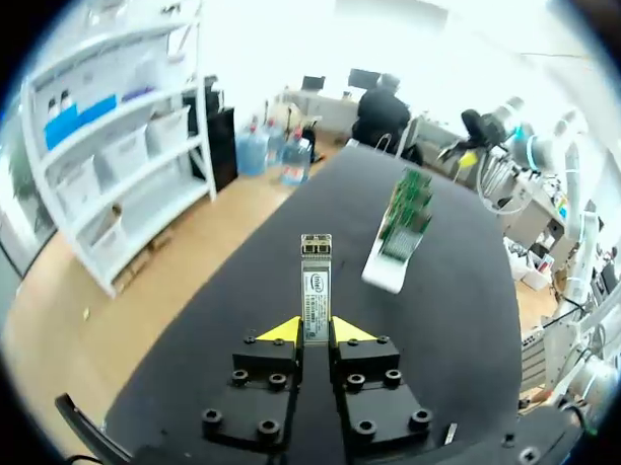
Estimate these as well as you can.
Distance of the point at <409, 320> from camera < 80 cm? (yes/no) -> Yes
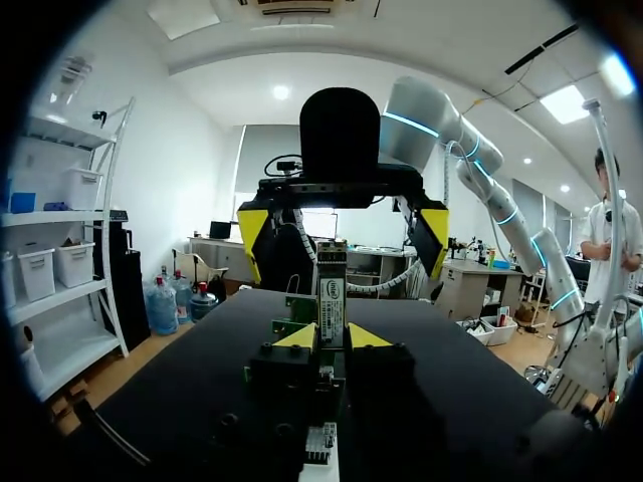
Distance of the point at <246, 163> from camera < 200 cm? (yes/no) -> No
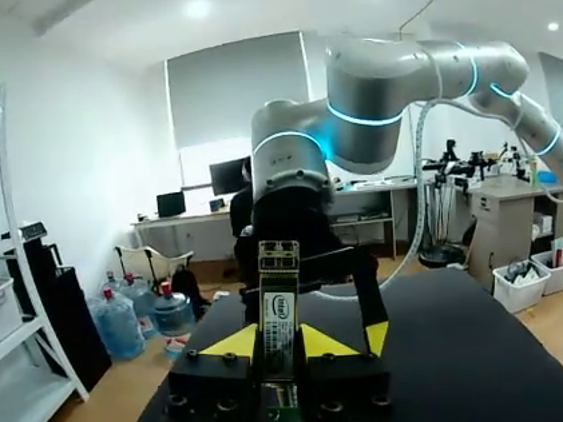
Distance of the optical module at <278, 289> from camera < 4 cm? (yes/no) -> No
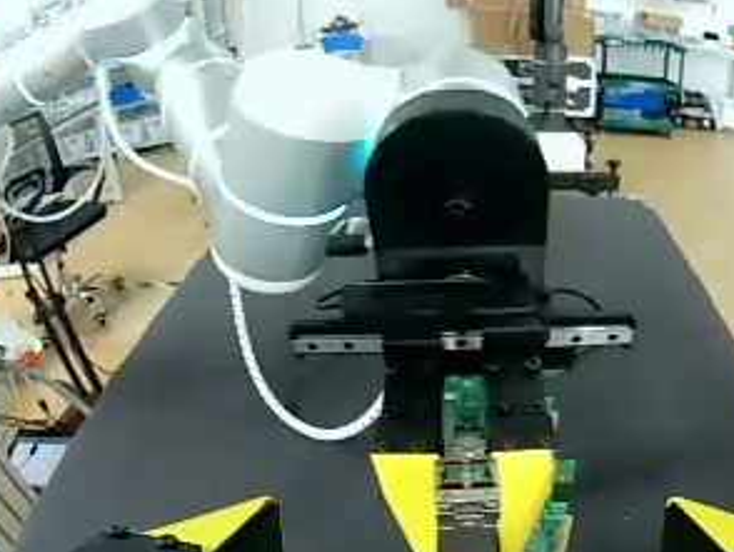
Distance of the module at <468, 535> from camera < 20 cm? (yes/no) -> Yes
